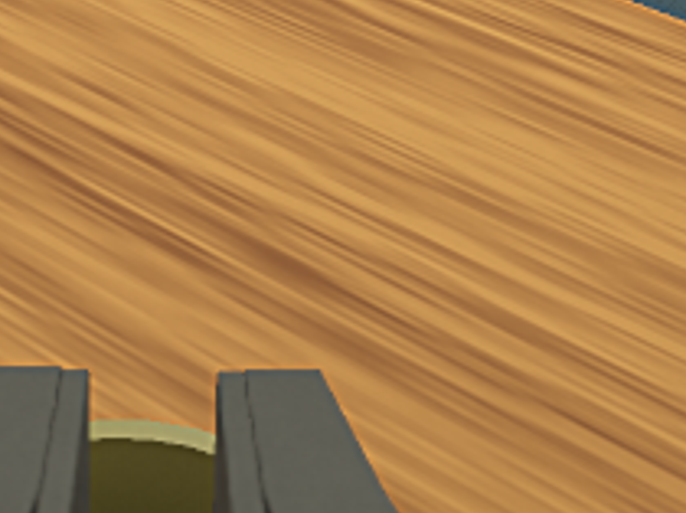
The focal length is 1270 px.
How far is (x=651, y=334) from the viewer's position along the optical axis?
0.319 metres

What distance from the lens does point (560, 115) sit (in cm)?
36.8

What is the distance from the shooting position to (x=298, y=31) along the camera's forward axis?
0.383m

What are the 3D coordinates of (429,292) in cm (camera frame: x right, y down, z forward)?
(2.1, 0.9, 32.1)

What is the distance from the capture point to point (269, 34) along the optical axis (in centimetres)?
38.1

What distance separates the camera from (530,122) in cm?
36.5

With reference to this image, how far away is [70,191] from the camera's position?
13.04 inches

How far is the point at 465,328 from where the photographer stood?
0.314 m

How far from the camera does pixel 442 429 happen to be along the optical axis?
29.5 centimetres

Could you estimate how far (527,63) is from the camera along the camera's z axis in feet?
1.252
